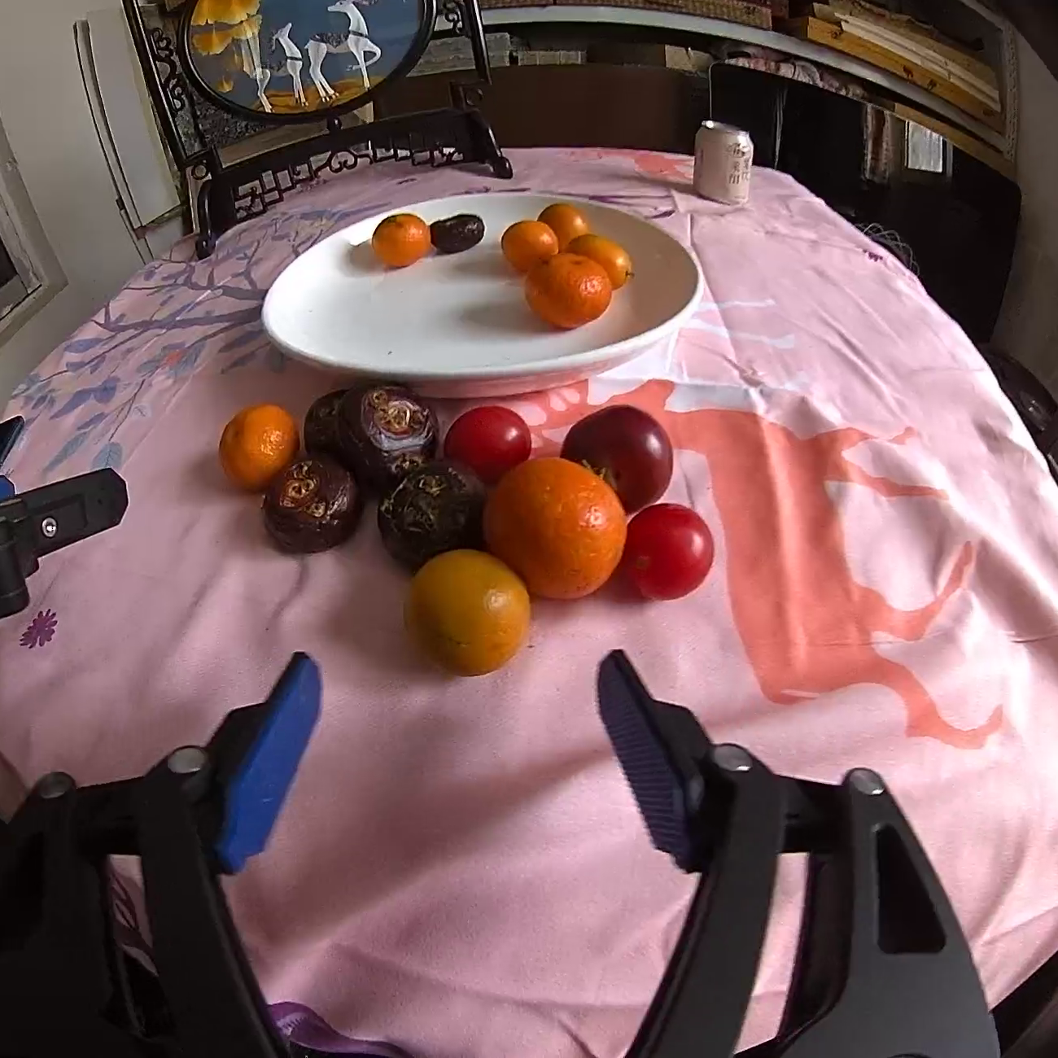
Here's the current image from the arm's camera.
Q1. In the real world, how wide is the yellow-orange citrus?
A1. 0.03 m

